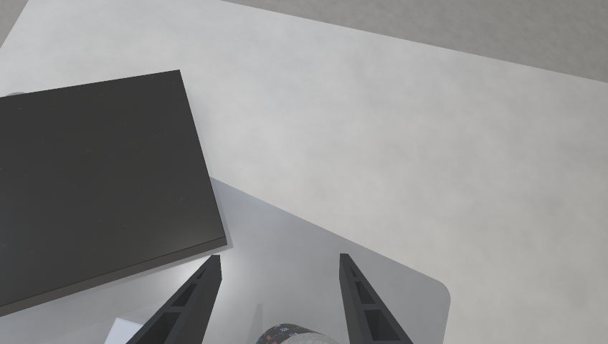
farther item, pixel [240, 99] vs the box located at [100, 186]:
Pixel [240, 99].
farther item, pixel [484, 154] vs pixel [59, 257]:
Pixel [484, 154].
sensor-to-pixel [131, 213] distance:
28.8 centimetres.
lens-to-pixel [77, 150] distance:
30.0 centimetres.
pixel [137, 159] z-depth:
30.7 centimetres.
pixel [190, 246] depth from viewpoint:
28.6 centimetres.
